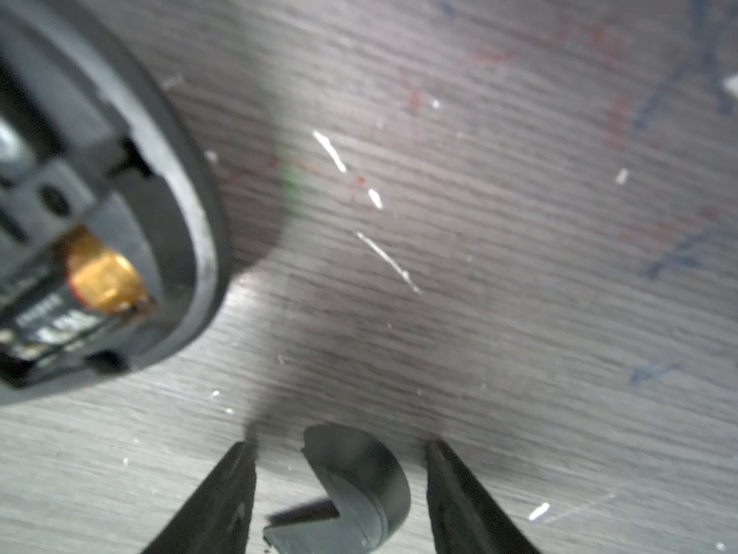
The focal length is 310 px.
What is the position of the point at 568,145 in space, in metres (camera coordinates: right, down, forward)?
(0.041, -0.026, 0.069)

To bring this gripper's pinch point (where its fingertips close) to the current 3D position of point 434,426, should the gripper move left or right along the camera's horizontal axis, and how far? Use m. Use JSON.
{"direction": "right", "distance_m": 0.026}

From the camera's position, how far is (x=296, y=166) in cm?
6.7

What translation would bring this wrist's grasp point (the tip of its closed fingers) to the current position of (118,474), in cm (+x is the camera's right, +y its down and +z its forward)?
(-7.8, 1.1, 0.4)

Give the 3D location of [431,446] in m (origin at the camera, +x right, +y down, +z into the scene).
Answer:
(0.018, 0.047, 0.094)

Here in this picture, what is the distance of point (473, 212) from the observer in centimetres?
7.2

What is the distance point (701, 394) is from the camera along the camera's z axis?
93 millimetres

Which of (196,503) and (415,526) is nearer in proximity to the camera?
(196,503)

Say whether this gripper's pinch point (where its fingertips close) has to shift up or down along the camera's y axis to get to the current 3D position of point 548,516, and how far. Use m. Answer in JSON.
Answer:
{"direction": "down", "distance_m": 0.025}

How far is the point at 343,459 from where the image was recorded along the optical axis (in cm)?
9.1

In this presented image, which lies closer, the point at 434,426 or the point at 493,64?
the point at 493,64

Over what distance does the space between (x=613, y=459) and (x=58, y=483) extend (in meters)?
0.184

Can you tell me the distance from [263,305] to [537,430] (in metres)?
0.087

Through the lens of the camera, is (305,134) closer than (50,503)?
Yes

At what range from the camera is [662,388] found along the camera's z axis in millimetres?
92

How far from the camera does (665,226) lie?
76 millimetres

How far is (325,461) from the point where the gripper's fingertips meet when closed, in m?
0.007

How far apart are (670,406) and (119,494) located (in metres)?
0.177

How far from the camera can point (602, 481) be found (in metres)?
0.105

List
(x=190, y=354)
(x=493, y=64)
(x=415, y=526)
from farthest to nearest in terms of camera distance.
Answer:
(x=415, y=526), (x=190, y=354), (x=493, y=64)

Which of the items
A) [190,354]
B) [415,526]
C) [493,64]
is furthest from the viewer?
[415,526]

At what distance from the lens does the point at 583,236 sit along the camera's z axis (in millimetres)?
76

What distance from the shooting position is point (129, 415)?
3.52 inches

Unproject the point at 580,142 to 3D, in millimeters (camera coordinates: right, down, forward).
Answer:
(44, -26, 68)

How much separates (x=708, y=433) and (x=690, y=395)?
0.016 m

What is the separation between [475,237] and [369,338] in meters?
0.035

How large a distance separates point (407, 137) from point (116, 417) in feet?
0.368
